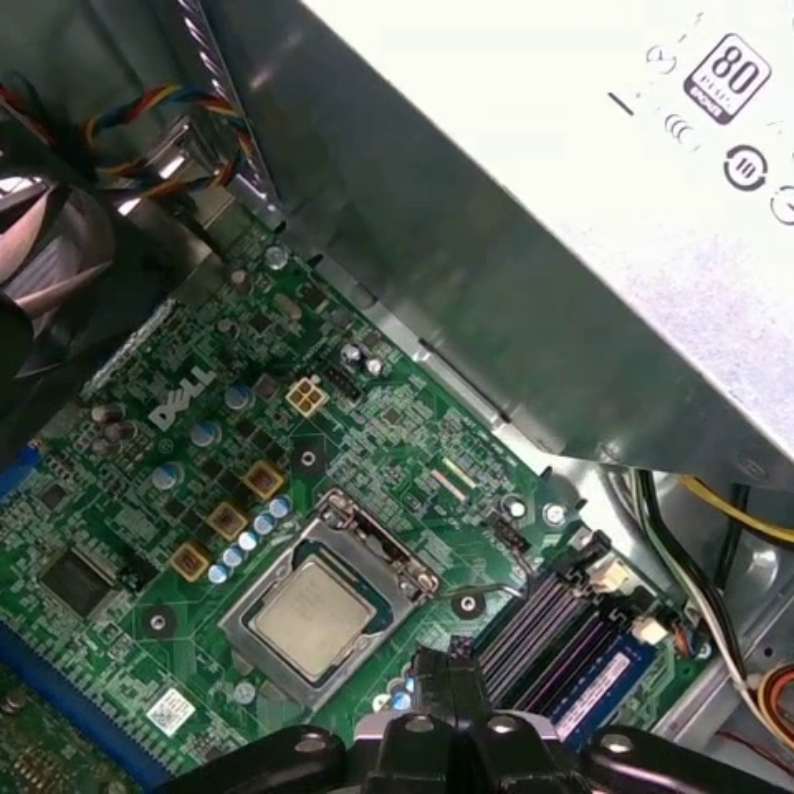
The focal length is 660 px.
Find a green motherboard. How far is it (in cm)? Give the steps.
Pixel: (162, 566)
Opposite edges: (94, 706), (411, 361)
Span in the image = √((411 − 94)² + (706 − 361)²) = 469 px
Actual span ≈ 15.9 cm
Depth = focal length × actual span / span in the image = 660 × 15.9 / 469 = 22.4 cm
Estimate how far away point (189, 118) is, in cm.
18.5
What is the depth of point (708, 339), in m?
0.09
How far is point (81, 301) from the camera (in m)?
0.16
